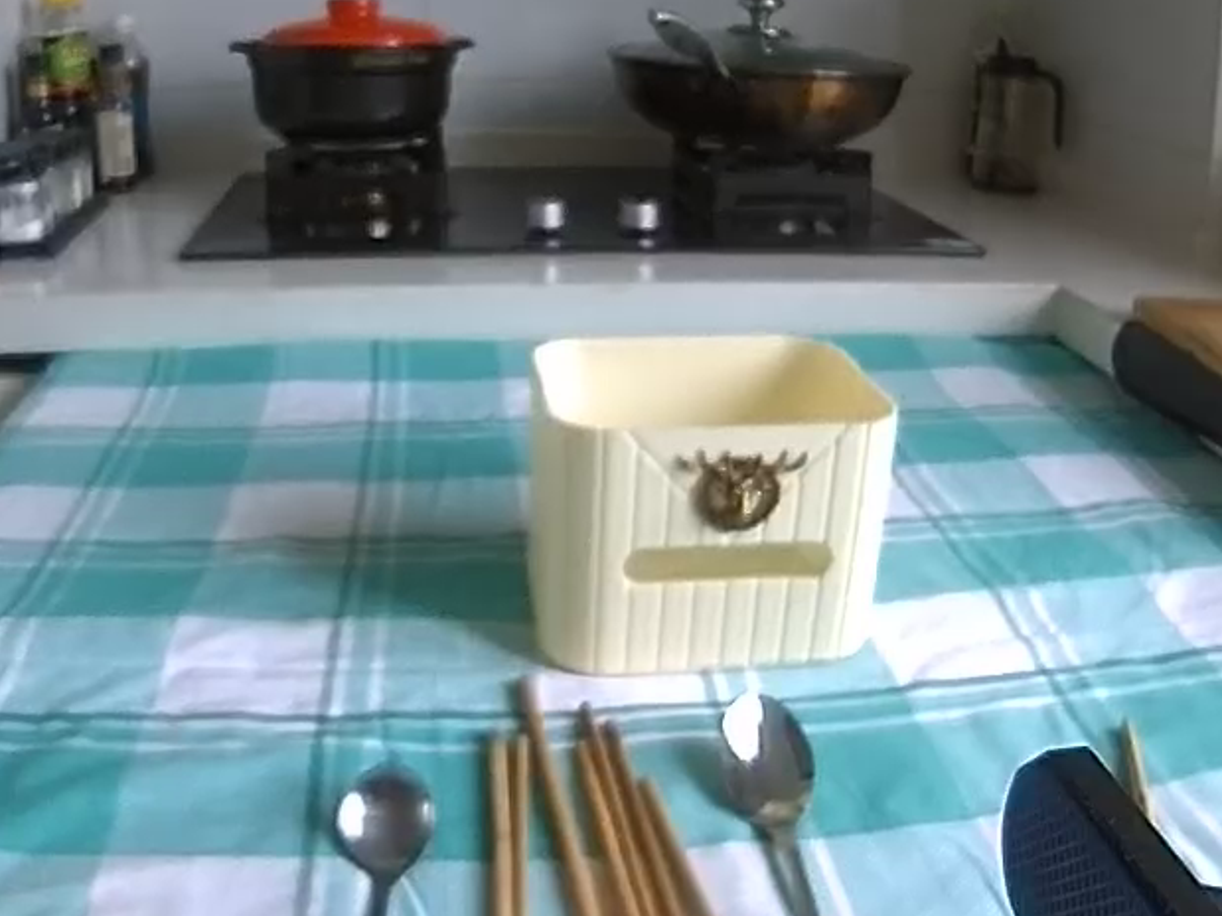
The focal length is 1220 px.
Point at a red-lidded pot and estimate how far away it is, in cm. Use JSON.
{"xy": [350, 77], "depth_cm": 114.9}
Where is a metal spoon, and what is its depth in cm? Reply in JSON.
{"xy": [381, 826], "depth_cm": 44.2}
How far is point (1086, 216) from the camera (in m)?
1.289
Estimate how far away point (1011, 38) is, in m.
1.477
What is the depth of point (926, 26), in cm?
149.0
